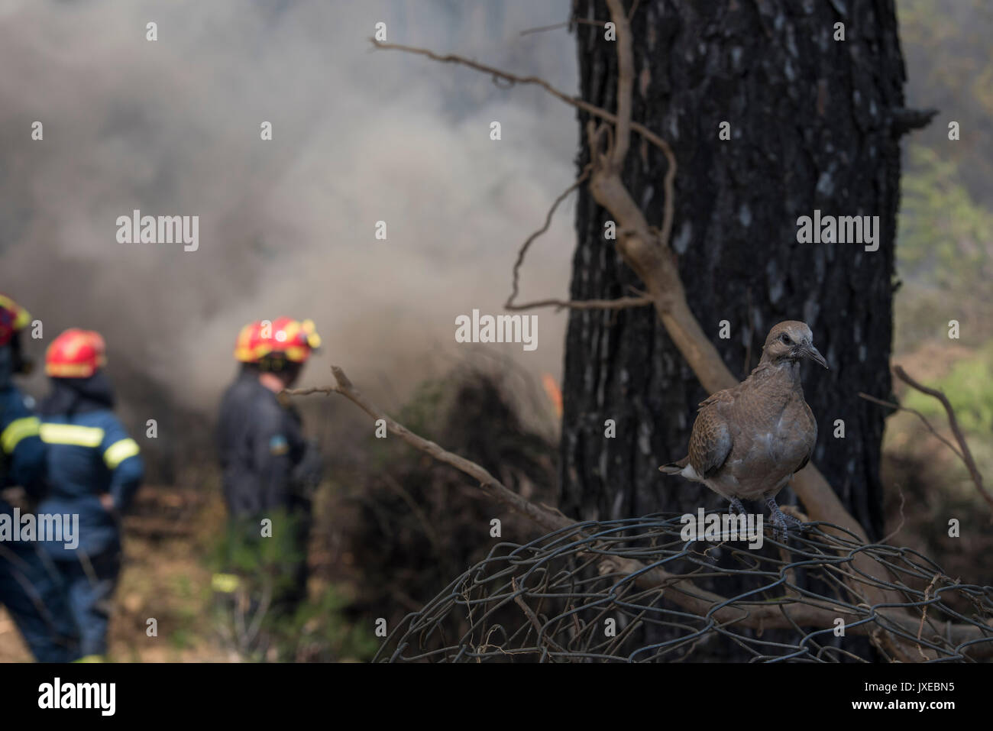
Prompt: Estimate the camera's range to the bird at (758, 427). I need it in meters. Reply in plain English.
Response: I'd say 1.18 m.

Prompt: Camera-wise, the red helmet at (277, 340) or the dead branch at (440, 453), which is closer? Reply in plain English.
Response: The dead branch sits closer.

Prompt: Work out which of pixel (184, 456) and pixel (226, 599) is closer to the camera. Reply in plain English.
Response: It's pixel (226, 599).

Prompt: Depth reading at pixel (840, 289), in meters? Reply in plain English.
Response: Roughly 1.85 m from the viewpoint.

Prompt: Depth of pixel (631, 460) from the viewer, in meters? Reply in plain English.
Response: The camera is 1.90 m from pixel (631, 460).

